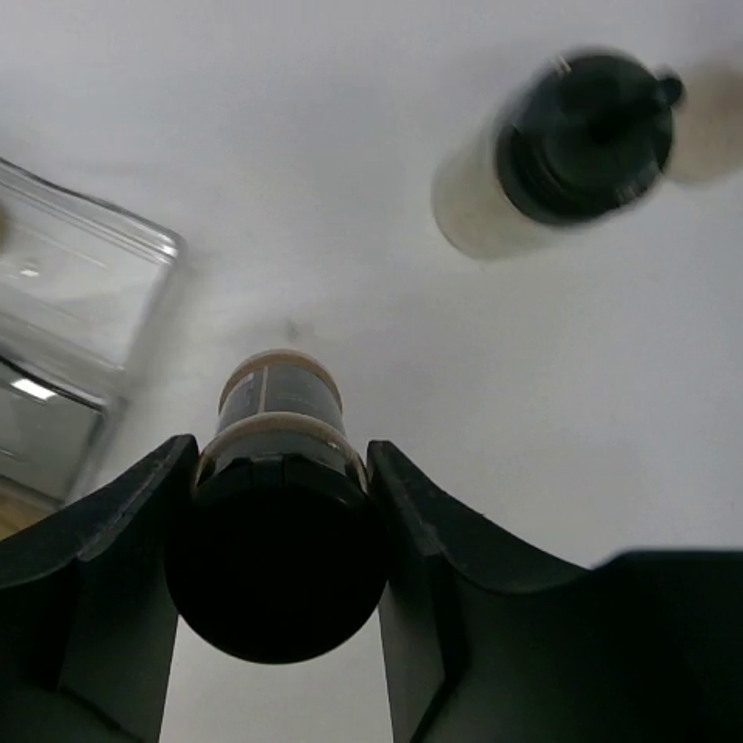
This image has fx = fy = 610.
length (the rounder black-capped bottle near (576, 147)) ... 4.8 inches
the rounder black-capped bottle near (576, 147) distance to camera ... 8.7 inches
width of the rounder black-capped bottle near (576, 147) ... 2.4 inches
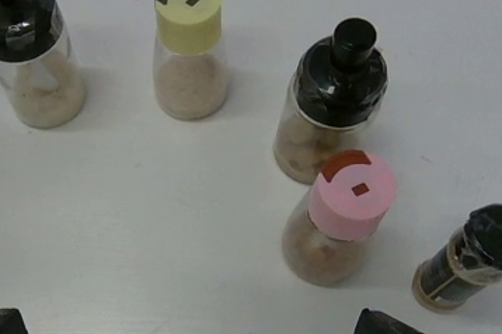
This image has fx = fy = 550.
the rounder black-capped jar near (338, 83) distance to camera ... 13.4 inches
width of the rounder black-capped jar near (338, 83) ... 2.3 inches
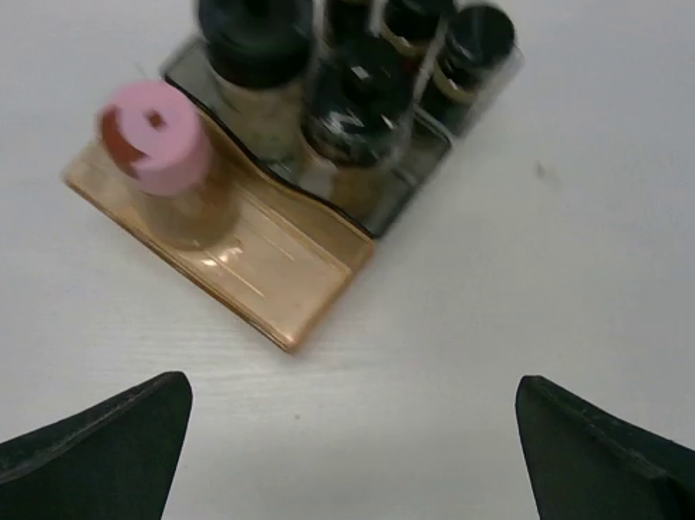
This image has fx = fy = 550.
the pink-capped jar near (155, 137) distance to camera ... 10.2 inches
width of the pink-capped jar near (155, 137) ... 1.7 inches
